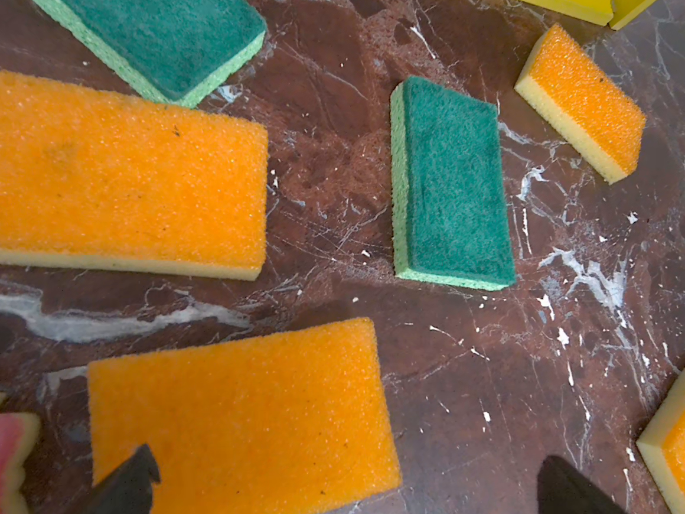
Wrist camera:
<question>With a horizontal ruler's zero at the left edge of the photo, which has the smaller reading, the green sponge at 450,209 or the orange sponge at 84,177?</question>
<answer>The orange sponge.</answer>
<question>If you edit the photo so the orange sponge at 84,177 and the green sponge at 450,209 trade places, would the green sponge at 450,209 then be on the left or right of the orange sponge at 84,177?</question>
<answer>Left.</answer>
